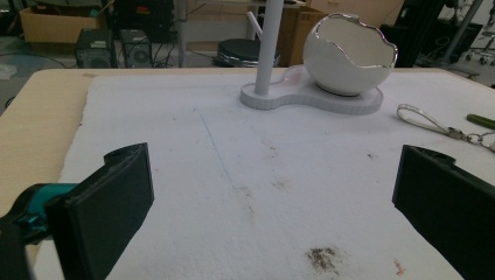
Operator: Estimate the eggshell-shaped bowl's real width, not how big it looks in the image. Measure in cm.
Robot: 12.5 centimetres
